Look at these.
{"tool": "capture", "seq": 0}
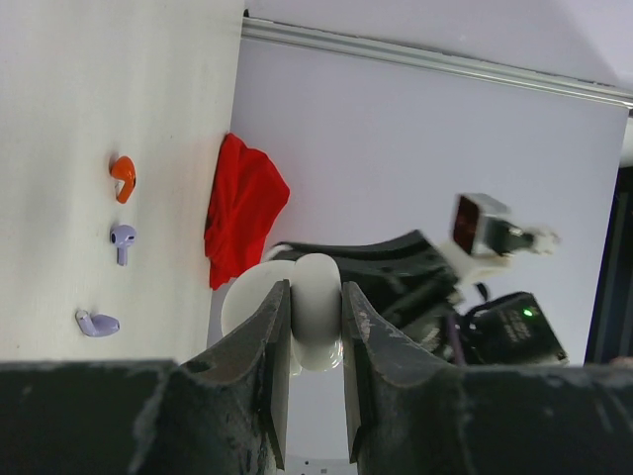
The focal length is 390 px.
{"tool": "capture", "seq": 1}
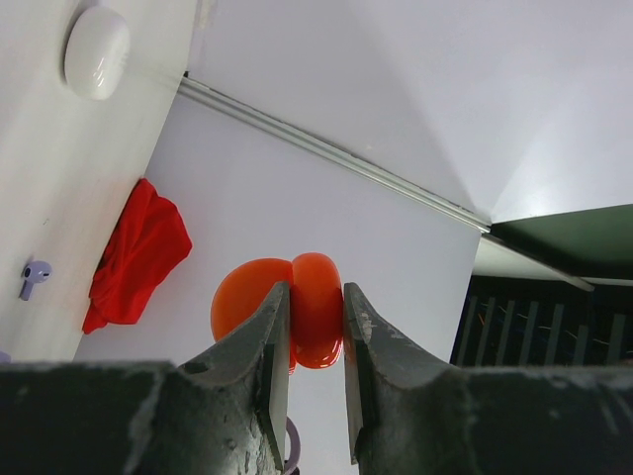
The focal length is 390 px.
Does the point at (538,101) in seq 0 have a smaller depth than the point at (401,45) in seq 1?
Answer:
nope
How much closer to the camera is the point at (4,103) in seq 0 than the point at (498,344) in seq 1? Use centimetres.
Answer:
207.2 centimetres
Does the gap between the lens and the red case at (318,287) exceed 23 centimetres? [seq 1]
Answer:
nope
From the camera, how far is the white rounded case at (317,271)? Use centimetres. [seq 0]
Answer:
15.0 centimetres
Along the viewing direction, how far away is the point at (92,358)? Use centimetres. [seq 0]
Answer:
24.5 centimetres
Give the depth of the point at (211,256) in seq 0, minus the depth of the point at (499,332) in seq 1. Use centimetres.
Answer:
-158.7 centimetres
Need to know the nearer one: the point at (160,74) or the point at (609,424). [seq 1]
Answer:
the point at (609,424)
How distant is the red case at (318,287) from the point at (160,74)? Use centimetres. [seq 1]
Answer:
47.6 centimetres
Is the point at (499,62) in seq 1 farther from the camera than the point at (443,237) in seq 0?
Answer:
nope
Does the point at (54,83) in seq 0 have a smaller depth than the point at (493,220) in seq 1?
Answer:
yep
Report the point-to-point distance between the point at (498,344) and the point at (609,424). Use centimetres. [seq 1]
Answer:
247.4 centimetres
